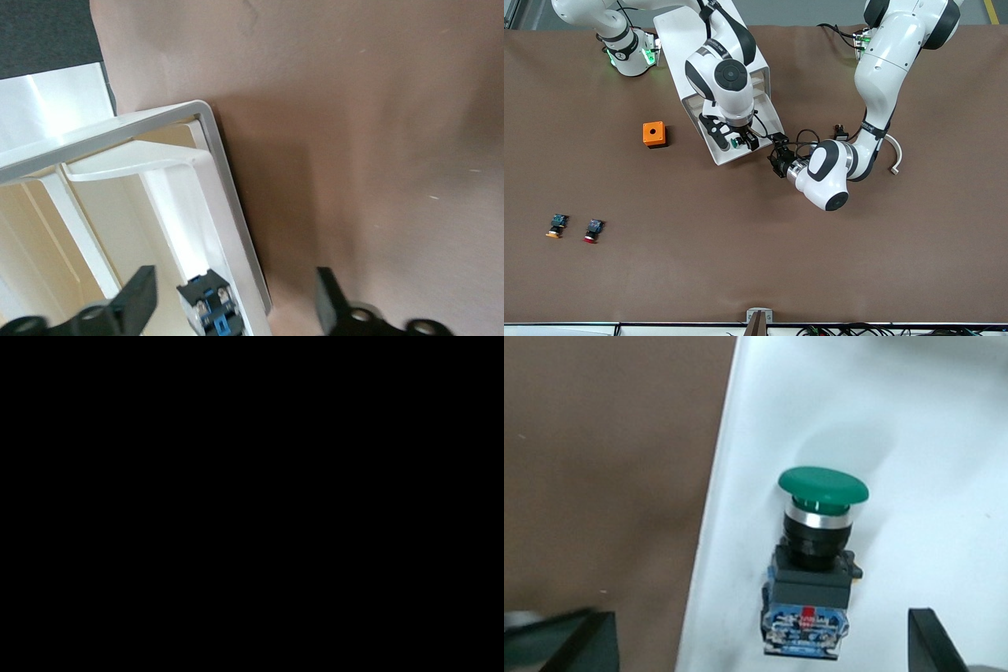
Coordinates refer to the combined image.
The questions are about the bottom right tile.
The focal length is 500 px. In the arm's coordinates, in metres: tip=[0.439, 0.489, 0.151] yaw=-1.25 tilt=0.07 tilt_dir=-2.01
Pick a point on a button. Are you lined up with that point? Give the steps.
Button: pixel (815, 557)
Going straight down, the gripper lands at: (763, 536)
Error right in the picture: about 0.023 m
Error up in the picture: about 0.000 m
Picture right, in the arm's axes = (cos(yaw), sin(yaw)) = (cos(-1.25), sin(-1.25)) = (0.315, -0.949)
Picture up, in the arm's axes = (-sin(yaw), cos(yaw)) = (0.949, 0.315)
Move = error right * picture right + error up * picture up = 0.023 * (0.315, -0.949) + 0.000 * (0.949, 0.315) = (0.007, -0.022) m
New position = tip + move = (0.439, 0.489) + (0.007, -0.022) = (0.446, 0.467) m
Length of the move = sqrt(0.007^2 + (-0.022)^2) = 0.023 m
Lined up (within 0.02 m)? 0.023 >= 0.02, so no
